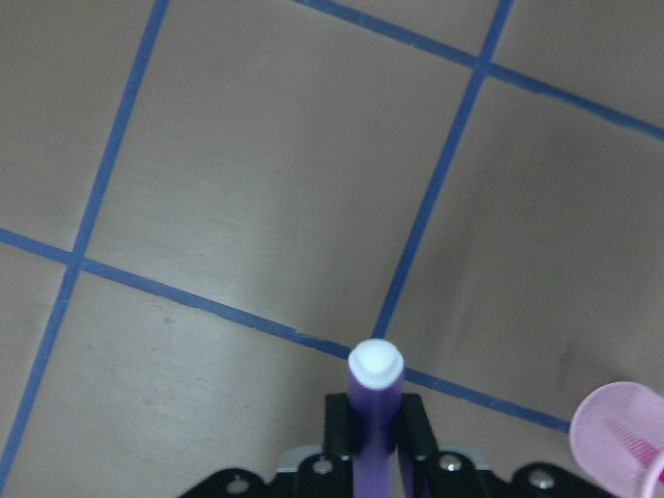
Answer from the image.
Where along the depth axis is point column 156, row 281, counting from the camera? Measure in meters. Reply in plain English.
That's 0.369 metres.

distance from camera to point column 377, row 185? Measure in meters. Reply in plain English.
It's 0.368 metres away.

How far off is point column 410, row 269 from whoever took this picture? Measure in meters. Reply in plain English.
Its depth is about 0.373 metres.

